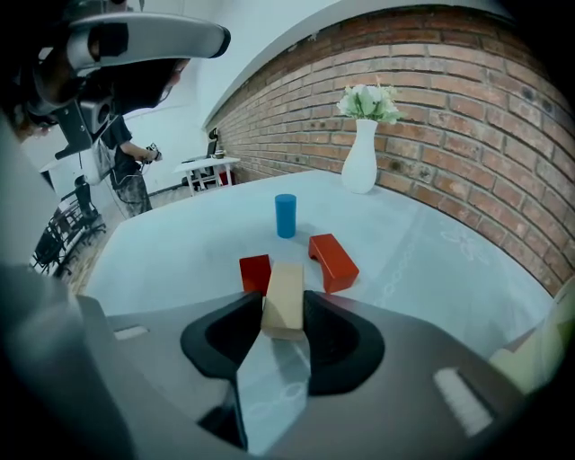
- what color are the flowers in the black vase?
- the vase is white; flowers are whitish with green
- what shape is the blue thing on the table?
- a cylinder
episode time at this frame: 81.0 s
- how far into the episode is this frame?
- 81.0 s
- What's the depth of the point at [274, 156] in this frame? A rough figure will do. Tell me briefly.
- Roughly 89 centimeters from the viewpoint.
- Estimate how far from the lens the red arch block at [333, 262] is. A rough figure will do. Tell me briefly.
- Close to 13 centimeters.
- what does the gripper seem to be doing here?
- picking up or placing a block
